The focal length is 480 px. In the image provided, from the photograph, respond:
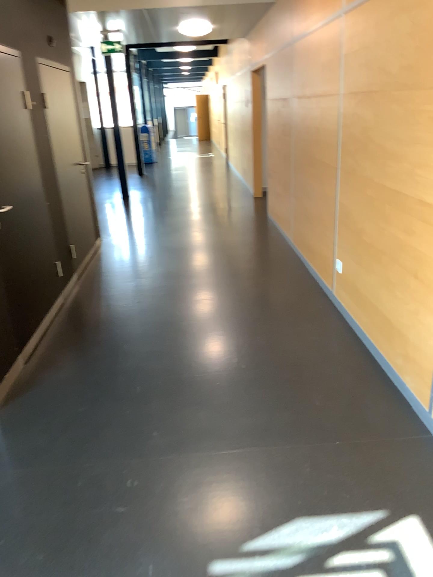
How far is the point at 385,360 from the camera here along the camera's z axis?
108 inches

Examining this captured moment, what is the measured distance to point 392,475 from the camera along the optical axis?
2.04 metres

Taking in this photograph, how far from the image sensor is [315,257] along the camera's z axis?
404cm

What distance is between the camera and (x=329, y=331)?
3.34 m

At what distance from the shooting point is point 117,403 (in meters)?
2.66

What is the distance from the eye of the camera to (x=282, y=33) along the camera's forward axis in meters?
4.70

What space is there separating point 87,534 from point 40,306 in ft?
7.12

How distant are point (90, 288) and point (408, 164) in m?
3.02

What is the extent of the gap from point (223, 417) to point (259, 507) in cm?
63

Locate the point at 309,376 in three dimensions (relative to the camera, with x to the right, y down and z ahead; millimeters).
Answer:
(550, 555, 2814)

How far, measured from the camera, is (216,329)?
3.46 meters

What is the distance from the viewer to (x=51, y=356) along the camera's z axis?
3.21 metres

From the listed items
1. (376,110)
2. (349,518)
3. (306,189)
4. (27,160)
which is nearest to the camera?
(349,518)

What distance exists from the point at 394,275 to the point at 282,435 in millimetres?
1011

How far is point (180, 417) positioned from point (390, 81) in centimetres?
201

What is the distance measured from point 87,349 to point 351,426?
1821 millimetres

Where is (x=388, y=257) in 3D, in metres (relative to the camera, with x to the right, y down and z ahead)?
(0.92, -0.14, 2.57)

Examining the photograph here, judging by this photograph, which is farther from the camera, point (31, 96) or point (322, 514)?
point (31, 96)

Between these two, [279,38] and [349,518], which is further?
[279,38]

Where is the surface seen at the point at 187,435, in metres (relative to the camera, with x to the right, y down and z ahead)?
(-0.14, 0.76, 2.37)

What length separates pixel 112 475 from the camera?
2.14 m

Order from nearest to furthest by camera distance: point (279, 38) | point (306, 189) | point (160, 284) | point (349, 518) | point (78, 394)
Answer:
point (349, 518)
point (78, 394)
point (306, 189)
point (160, 284)
point (279, 38)

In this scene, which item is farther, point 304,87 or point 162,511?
point 304,87
